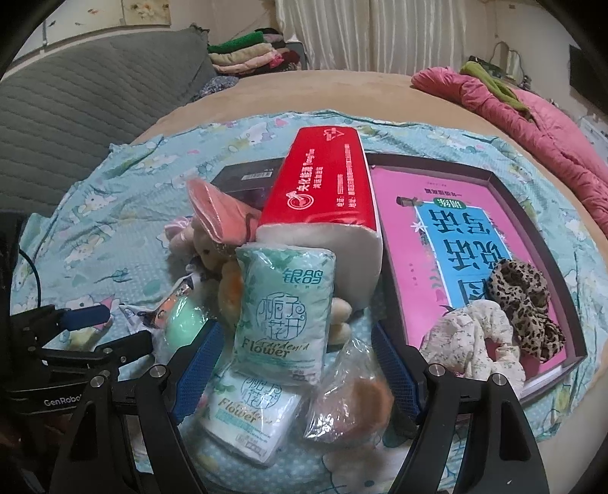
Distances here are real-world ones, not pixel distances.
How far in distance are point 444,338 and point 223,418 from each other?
5.89 inches

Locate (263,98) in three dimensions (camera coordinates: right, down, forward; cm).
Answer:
(-12.8, -57.0, 67.9)

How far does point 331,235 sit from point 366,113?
538 mm

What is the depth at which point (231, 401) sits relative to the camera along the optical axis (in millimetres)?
120

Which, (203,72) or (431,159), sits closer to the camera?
(431,159)

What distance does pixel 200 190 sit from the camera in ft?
0.375

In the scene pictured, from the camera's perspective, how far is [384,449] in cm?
10.9

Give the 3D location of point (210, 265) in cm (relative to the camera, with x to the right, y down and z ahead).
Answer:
(-7.2, 0.4, 17.9)

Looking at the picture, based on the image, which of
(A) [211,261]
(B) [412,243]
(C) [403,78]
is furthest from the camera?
(C) [403,78]

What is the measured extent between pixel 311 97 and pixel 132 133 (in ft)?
2.260

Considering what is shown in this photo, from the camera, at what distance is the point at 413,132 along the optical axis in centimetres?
41.8

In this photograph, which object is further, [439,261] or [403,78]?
[403,78]

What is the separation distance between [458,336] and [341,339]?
0.081 m

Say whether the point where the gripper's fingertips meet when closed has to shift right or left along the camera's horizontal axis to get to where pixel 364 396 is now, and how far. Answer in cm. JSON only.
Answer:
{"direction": "right", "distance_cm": 3.4}

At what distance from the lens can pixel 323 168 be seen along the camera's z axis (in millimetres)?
165

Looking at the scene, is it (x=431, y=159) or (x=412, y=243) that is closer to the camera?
(x=412, y=243)

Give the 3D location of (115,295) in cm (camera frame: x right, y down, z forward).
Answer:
(-21.2, 4.0, 20.7)

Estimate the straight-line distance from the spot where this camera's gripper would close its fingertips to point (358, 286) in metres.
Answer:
0.051

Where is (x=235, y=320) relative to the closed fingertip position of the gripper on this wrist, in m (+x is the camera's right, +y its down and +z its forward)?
(-0.045, 0.005, 0.023)

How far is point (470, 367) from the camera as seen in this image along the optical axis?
3.77 inches

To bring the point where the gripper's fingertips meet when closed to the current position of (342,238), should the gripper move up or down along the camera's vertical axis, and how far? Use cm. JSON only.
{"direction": "up", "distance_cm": 4.9}

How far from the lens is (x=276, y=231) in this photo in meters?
0.129

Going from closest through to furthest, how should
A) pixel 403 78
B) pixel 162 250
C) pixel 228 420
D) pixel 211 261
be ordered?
pixel 228 420 → pixel 211 261 → pixel 162 250 → pixel 403 78

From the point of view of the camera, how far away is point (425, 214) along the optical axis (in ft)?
0.781

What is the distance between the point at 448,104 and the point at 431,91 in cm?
18.0

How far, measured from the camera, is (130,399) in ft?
0.180

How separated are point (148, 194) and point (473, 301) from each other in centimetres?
47.5
